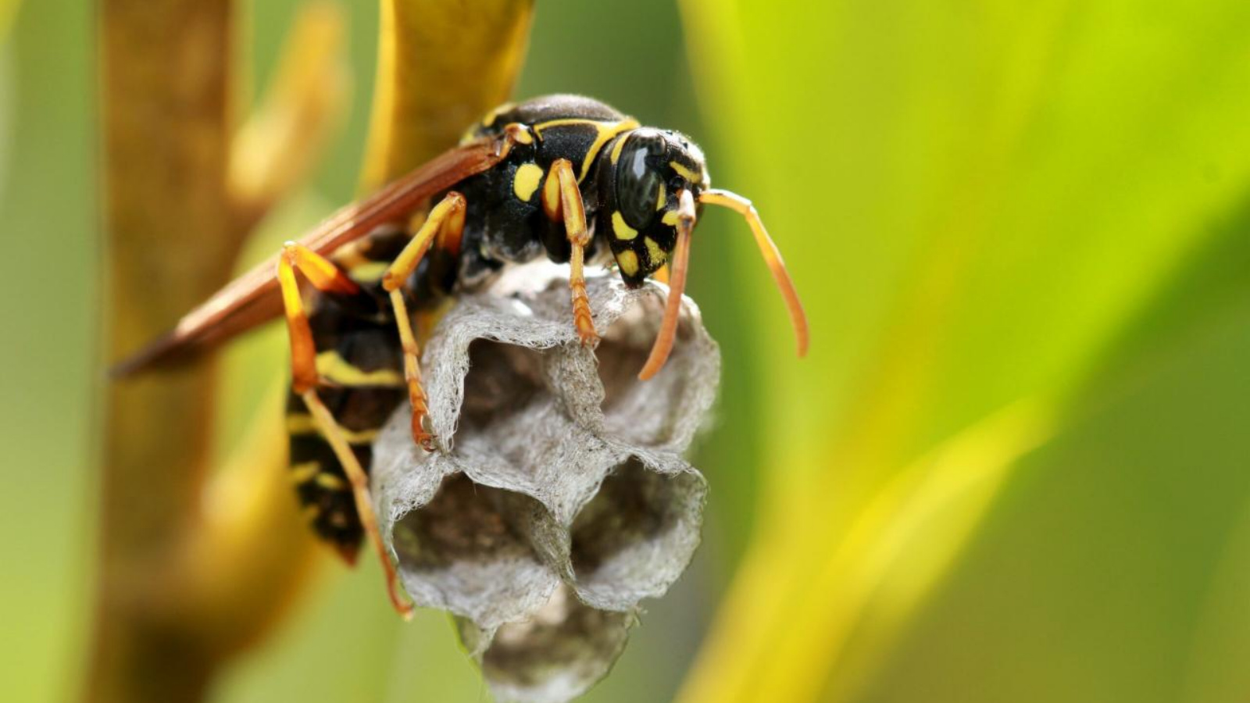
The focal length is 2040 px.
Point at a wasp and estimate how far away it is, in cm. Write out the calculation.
Location: (441, 255)
Opposite edges: (116, 370), (691, 145)
Span in pixels = sqrt((691 - 116)^2 + (370 - 145)^2) = 617 px
Physical span ≈ 1.7 cm
Distance = focal length * physical span / span in pixels = 2040 * 1.7 / 617 = 5.6 cm
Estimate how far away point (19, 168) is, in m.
0.074
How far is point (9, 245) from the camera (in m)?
0.073
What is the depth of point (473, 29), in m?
0.048
